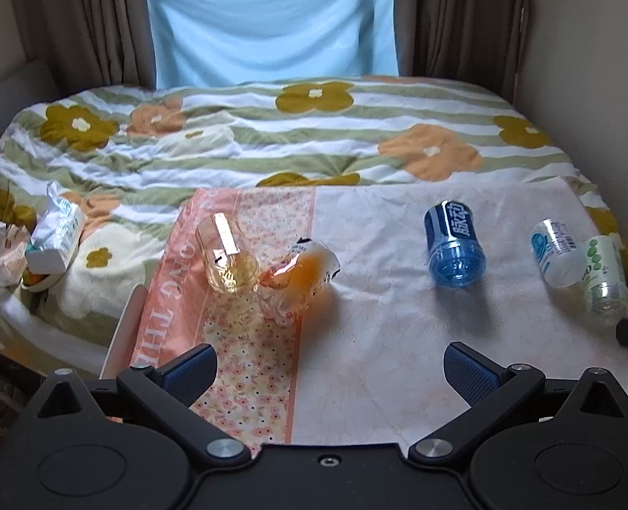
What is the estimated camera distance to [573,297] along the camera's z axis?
0.359 meters

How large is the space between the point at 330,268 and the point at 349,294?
4.5 cm

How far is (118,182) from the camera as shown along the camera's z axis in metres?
0.930

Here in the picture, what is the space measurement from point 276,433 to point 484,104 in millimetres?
1294

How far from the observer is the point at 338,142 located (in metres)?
0.946

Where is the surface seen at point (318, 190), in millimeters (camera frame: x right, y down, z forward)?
(6, -95, 519)

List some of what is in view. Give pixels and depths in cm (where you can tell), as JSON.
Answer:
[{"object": "orange cup", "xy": [301, 276], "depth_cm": 34.6}, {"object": "flowered quilt", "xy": [337, 136], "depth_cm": 96.5}, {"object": "blue cup", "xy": [455, 245], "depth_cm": 35.5}, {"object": "clear cup", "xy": [227, 252]}, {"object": "patterned cloth", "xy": [385, 364], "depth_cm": 33.3}, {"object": "tissue pack", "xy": [56, 236], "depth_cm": 62.3}]

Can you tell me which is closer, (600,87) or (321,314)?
(321,314)

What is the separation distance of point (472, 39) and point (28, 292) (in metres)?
1.797

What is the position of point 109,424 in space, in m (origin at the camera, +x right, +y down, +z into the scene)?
(-0.045, 0.036, 0.061)

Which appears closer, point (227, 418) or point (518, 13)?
point (227, 418)

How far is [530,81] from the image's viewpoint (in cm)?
114.7

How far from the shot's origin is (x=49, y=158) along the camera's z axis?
0.893 meters

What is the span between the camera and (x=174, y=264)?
0.428 meters

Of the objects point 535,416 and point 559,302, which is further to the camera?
point 559,302

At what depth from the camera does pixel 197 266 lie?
0.429 metres

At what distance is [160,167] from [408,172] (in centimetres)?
69.6

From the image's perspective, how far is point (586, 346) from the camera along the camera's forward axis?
313mm
